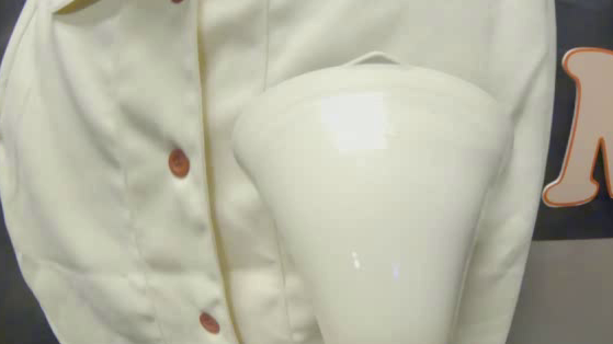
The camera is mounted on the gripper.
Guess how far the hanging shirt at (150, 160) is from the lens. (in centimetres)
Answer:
Around 16.7 centimetres
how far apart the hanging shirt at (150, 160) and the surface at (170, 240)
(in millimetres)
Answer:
Around 47 millimetres
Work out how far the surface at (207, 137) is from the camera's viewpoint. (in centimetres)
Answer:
Around 15.4 centimetres
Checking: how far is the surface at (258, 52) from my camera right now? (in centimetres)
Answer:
Around 14.3 centimetres
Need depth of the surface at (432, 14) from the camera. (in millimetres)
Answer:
Around 129 millimetres
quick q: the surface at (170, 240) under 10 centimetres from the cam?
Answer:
No
